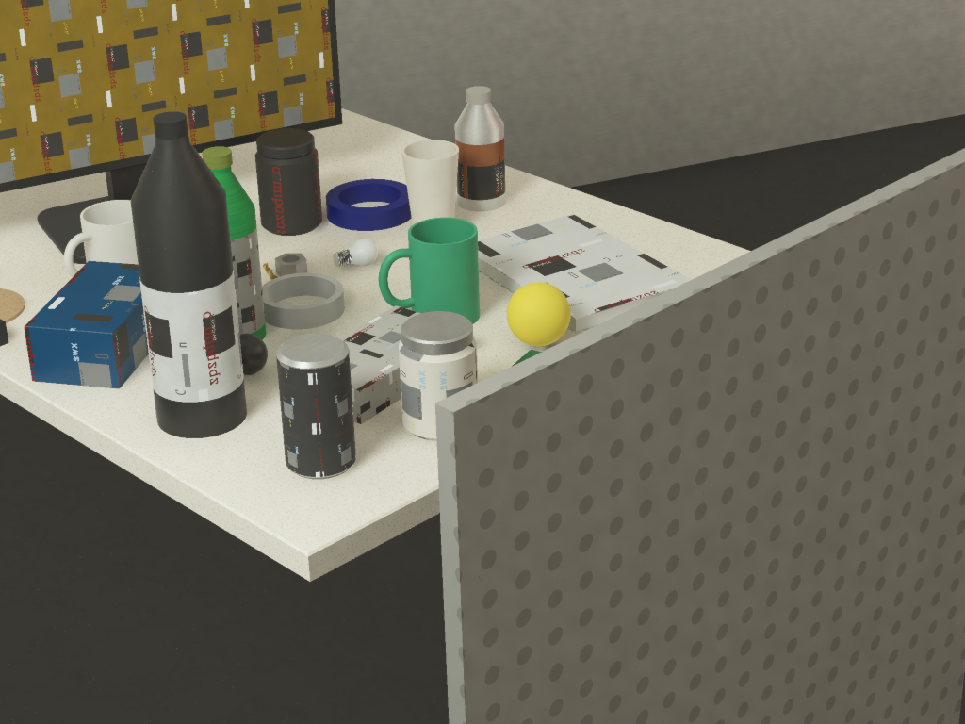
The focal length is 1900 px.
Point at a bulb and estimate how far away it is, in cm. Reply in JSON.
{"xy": [357, 254], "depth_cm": 215.4}
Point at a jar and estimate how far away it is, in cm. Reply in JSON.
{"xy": [288, 182], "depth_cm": 221.9}
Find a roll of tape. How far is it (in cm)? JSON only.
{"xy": [302, 312], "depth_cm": 202.4}
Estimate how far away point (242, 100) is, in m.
2.293
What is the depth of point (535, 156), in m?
4.757
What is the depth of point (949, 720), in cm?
219.5
